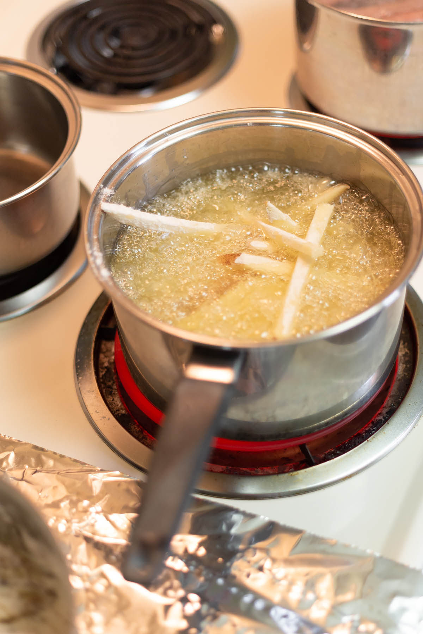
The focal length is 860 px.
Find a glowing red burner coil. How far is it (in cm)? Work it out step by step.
Location: (231, 442)
Endpoints: (122, 399), (368, 423)
Size in the image = sqrt((368 - 122)^2 + (423 - 399)^2) = 247 px
Physical size: about 16.1 cm
Distance from the camera = focal length * physical size / size in the image = 860 * 16.1 / 247 = 56.1 cm
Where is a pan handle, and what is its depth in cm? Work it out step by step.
Location: (179, 456)
Endpoints: (135, 580), (219, 350)
Size in the image = sqrt((219 - 135)^2 + (580 - 350)^2) = 245 px
Physical size: about 12.7 cm
Distance from the camera = focal length * physical size / size in the image = 860 * 12.7 / 245 = 44.6 cm
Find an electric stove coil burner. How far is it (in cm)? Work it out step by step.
Location: (261, 449)
Endpoints: (134, 419), (380, 427)
Size in the image = sqrt((380 - 134)^2 + (427 - 419)^2) = 246 px
Physical size: about 15.9 cm
Distance from the camera = focal length * physical size / size in the image = 860 * 15.9 / 246 = 55.6 cm
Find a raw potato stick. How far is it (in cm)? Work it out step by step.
Location: (302, 270)
Endpoints: (278, 337), (326, 203)
Size in the image = sqrt((326 - 278)^2 + (337 - 203)^2) = 142 px
Physical size: about 9.0 cm
Distance from the camera = focal length * physical size / size in the image = 860 * 9.0 / 142 = 54.5 cm
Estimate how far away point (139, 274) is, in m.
0.579
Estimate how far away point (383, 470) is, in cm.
54.5
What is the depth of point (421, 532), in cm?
51.9
